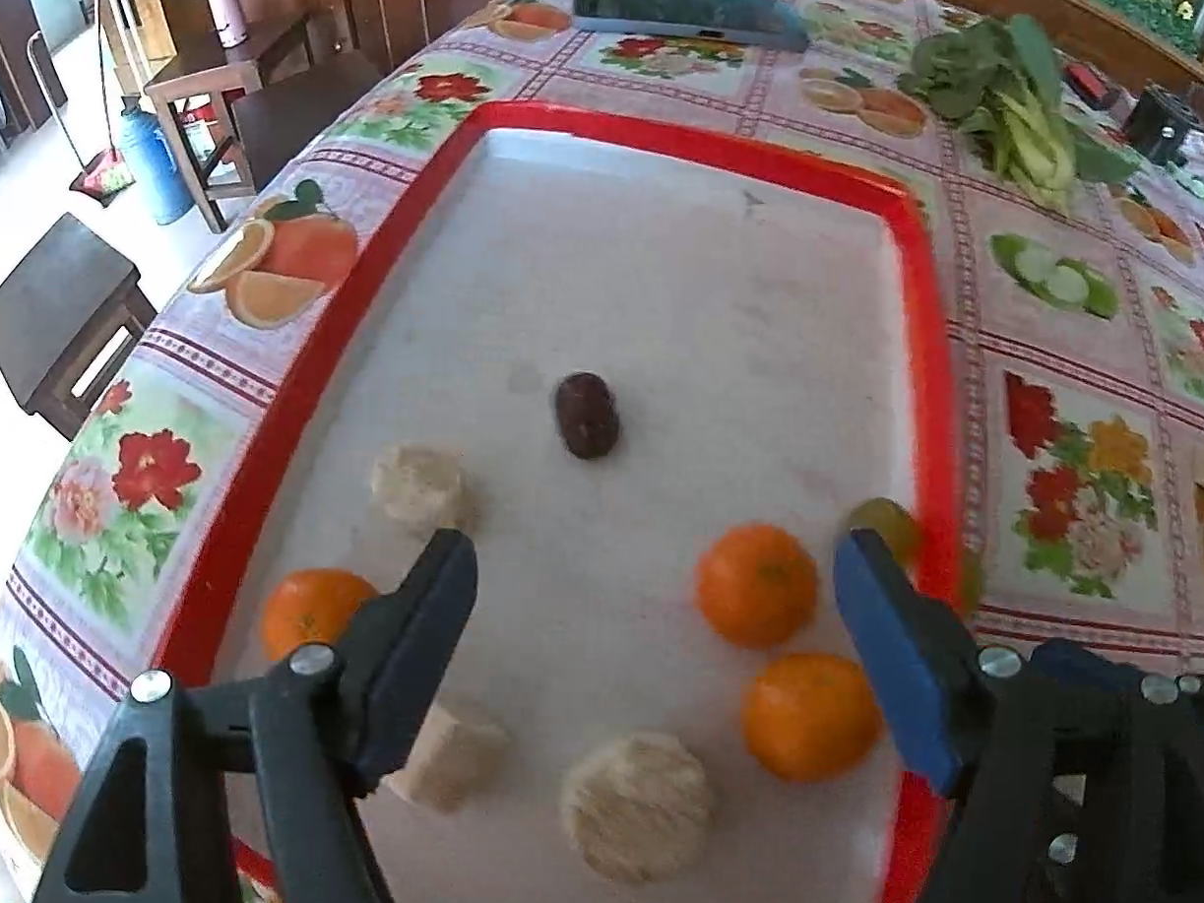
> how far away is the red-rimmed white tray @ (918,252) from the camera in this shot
In camera coordinates, the red-rimmed white tray @ (918,252) has a depth of 222 mm.
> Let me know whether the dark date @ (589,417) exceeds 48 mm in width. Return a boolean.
False
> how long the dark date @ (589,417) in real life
The object referred to as the dark date @ (589,417) is roughly 28 mm long.
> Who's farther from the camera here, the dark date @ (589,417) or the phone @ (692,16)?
When the dark date @ (589,417) and the phone @ (692,16) are compared by camera distance, the farther is the phone.
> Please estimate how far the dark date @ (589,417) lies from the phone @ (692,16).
Between the dark date @ (589,417) and the phone @ (692,16), the distance is 322 mm.
